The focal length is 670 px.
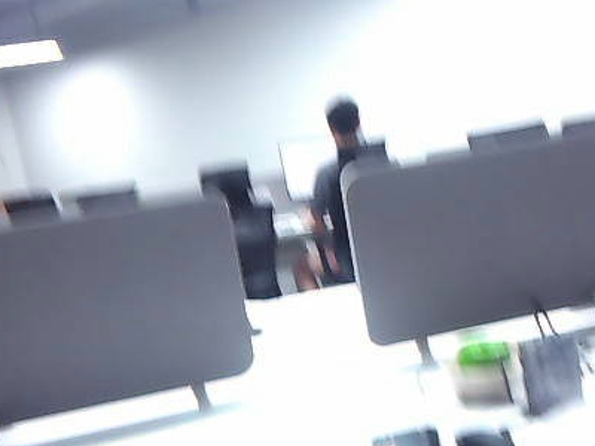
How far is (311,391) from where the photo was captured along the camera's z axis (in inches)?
46.94

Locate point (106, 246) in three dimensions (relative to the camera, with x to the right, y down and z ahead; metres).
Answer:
(-0.317, 0.040, 1.155)

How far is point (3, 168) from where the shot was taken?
21.226 ft

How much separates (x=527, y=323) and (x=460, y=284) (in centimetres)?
21.4

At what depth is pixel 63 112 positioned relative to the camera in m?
6.415

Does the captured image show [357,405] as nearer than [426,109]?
Yes

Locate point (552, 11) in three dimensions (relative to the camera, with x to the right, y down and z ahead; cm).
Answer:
(164.1, -136.0, 436.8)

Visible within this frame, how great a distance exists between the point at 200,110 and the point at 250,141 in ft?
1.824

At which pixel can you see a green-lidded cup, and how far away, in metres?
[484, 359], 1.006 metres

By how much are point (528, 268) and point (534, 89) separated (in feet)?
11.632

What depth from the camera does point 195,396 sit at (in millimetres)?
1207

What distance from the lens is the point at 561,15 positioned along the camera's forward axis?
14.153 feet

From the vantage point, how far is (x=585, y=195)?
1295 mm

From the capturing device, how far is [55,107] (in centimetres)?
643.2

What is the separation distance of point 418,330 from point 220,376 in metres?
0.379

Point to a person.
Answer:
(338,196)

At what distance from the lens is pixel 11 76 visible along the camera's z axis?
6.441m

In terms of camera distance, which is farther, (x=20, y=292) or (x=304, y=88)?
(x=304, y=88)
